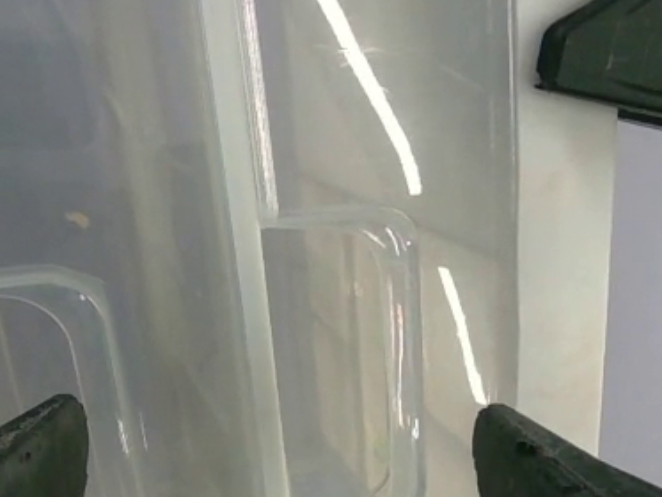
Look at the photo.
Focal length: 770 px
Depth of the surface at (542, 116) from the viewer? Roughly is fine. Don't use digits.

Seventeen centimetres.

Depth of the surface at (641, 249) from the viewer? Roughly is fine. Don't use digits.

Forty-three centimetres.

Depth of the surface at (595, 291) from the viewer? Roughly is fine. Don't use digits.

Nineteen centimetres.

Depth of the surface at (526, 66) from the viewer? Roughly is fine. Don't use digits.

Sixteen centimetres.

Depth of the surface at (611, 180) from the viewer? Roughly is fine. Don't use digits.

Eighteen centimetres.

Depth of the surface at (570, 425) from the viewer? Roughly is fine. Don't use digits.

Twenty centimetres.

